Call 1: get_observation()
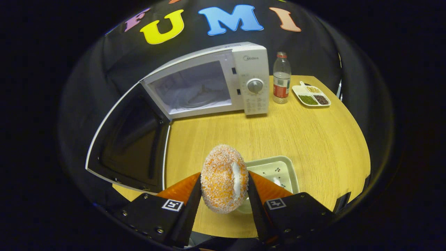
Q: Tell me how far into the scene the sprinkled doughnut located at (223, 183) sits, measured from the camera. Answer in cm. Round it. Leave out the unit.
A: 10
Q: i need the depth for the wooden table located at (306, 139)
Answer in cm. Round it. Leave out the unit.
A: 26
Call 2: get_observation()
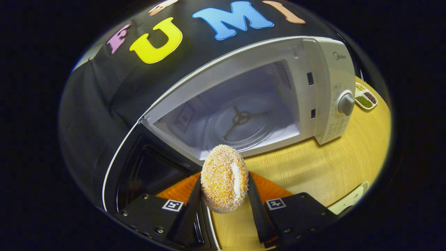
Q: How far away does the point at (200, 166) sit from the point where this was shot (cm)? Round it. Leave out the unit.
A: 28
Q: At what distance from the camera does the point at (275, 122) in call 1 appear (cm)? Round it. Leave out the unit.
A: 33
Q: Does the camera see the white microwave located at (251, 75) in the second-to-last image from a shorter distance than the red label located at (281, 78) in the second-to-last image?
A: Yes.
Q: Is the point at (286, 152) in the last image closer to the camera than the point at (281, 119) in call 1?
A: Yes.
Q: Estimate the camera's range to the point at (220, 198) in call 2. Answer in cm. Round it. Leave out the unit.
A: 9
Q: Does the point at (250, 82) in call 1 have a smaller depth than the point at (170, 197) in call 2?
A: No.
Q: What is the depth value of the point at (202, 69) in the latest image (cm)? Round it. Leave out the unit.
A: 13
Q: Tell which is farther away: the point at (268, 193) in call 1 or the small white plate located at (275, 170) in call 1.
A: small white plate located at (275, 170) in call 1
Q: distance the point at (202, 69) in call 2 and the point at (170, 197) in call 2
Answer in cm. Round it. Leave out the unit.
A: 17
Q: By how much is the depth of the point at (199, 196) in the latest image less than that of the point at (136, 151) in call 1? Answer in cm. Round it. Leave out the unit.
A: 13
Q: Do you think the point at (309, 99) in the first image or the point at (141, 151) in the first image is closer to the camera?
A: point at (141, 151) in the first image
